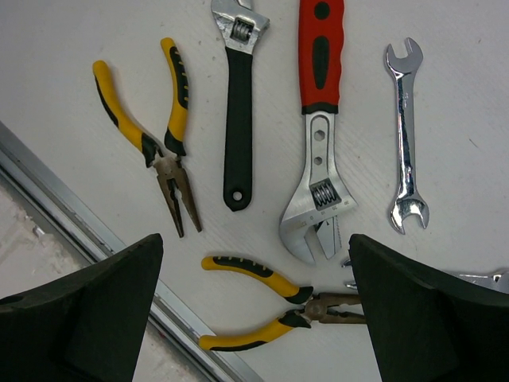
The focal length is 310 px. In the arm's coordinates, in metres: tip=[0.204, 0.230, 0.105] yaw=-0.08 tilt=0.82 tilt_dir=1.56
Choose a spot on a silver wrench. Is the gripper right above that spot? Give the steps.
Silver wrench: at (406, 135)
Where the gripper would land: (265, 217)
Gap right in the picture ≈ 0.115 m
Gap up in the picture ≈ 0.066 m
Picture right, in the arm's axes = (cos(yaw), sin(yaw)) = (cos(-0.08), sin(-0.08)) = (0.997, -0.080)
Picture up, in the arm's axes = (-sin(yaw), cos(yaw)) = (0.080, 0.997)
Move = gap right × picture right + gap up × picture up = 0.115 × (0.997, -0.080) + 0.066 × (0.080, 0.997) = (0.120, 0.057) m
Goal = tip + move = (0.204, 0.230) + (0.120, 0.057) = (0.324, 0.287) m
Length of the move = √(0.120² + 0.057²) = 0.133 m
Lined up (within 0.02 m)? 0.133 ≥ 0.02, so no
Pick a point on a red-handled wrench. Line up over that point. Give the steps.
Red-handled wrench: at (320, 119)
Where the gripper would land: (265, 217)
Gap right in the picture ≈ 0.045 m
Gap up in the picture ≈ 0.079 m
Picture right, in the arm's axes = (cos(yaw), sin(yaw)) = (cos(-0.08), sin(-0.08)) = (0.997, -0.080)
Picture up, in the arm's axes = (-sin(yaw), cos(yaw)) = (0.080, 0.997)
Move = gap right × picture right + gap up × picture up = 0.045 × (0.997, -0.080) + 0.079 × (0.080, 0.997) = (0.051, 0.075) m
Goal = tip + move = (0.204, 0.230) + (0.051, 0.075) = (0.255, 0.305) m
Length of the move = √(0.051² + 0.075²) = 0.091 m
Lined up to begin with (within 0.02 m)? 0.091 ≥ 0.02, so no
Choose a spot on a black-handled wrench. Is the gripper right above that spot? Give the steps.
Black-handled wrench: at (237, 104)
Where the gripper would land: (265, 217)
Gap right in the picture ≈ -0.022 m
Gap up in the picture ≈ 0.093 m
Picture right, in the arm's axes = (cos(yaw), sin(yaw)) = (cos(-0.08), sin(-0.08)) = (0.997, -0.080)
Picture up, in the arm's axes = (-sin(yaw), cos(yaw)) = (0.080, 0.997)
Move = gap right × picture right + gap up × picture up = -0.022 × (0.997, -0.080) + 0.093 × (0.080, 0.997) = (-0.014, 0.094) m
Goal = tip + move = (0.204, 0.230) + (-0.014, 0.094) = (0.190, 0.324) m
Length of the move = √((-0.014)² + 0.094²) = 0.095 m
Lined up (within 0.02 m)? 0.095 ≥ 0.02, so no
